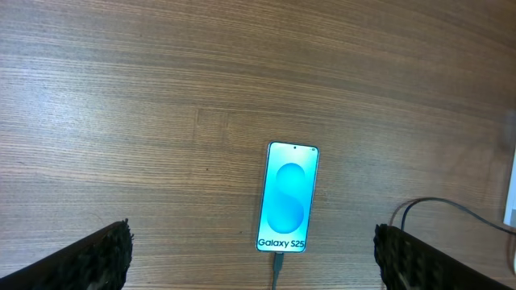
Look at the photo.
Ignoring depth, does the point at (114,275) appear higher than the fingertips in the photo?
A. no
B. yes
A.

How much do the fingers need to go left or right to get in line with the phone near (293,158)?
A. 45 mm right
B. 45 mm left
A.

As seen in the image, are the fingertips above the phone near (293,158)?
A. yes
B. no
B.

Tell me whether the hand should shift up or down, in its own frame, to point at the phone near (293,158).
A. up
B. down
B.

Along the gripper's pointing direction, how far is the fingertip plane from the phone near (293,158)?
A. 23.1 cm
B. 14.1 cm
A.

